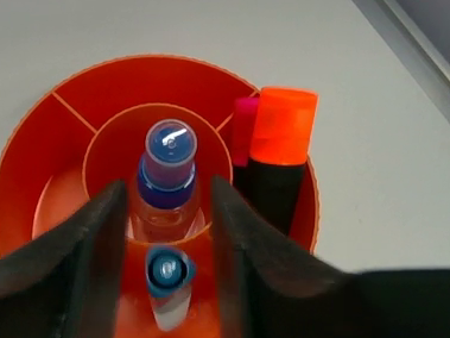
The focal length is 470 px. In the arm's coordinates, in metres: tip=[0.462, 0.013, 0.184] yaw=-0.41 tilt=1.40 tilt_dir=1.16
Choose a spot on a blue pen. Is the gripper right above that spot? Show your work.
Blue pen: at (170, 269)
Going straight down, the gripper lands at: (167, 226)
Offset right in the image ≈ 0.002 m
Offset up in the image ≈ -0.020 m
Image right, in the arm's axes = (cos(yaw), sin(yaw)) = (cos(-0.41), sin(-0.41)) = (0.917, -0.399)
Image up, in the arm's axes = (-sin(yaw), cos(yaw)) = (0.399, 0.917)
Move = offset right × image right + offset up × image up = 0.002 × (0.917, -0.399) + (-0.020) × (0.399, 0.917) = (-0.006, -0.019) m
Target = tip + move = (0.462, 0.013) + (-0.006, -0.019) = (0.456, -0.006) m
Length of the move = √((-0.006)² + (-0.019)²) = 0.01992 m
Lined up (within 0.02 m)? 0.01992 < 0.02, so yes
